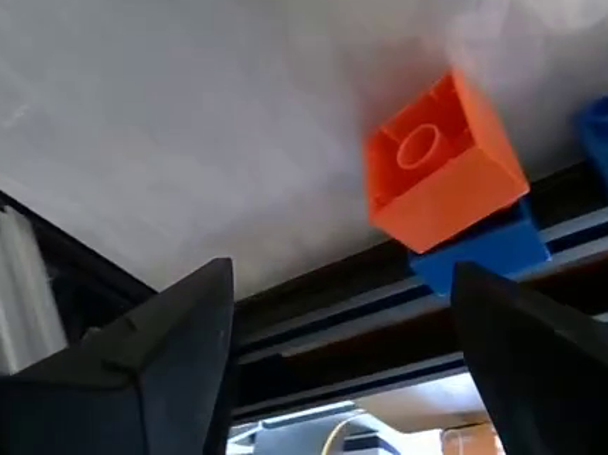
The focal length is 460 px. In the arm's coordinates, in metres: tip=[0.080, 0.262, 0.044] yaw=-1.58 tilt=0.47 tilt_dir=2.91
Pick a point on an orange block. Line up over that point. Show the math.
Orange block: pixel (444, 170)
Spot straight below the gripper: (358, 152)
Error right in the image: about 0.020 m
Error up in the image: about 0.020 m, after correcting for the viewing angle (in raw pixels, the point is below the landing spot)
Image right, in the arm's axes = (cos(yaw), sin(yaw)) = (cos(-1.58), sin(-1.58)) = (-0.009, -1.000)
Image up, in the arm's axes = (-sin(yaw), cos(yaw)) = (1.000, -0.009)
Move = error right * image right + error up * image up = 0.020 * (-0.009, -1.000) + 0.020 * (1.000, -0.009) = (0.020, -0.020) m
Target = tip + move = (0.080, 0.262) + (0.020, -0.020) = (0.100, 0.242) m
Distance to move = sqrt(0.020^2 + (-0.020)^2) = 0.028 m
Already lined up (within 0.02 m)? 0.028 >= 0.02, so no
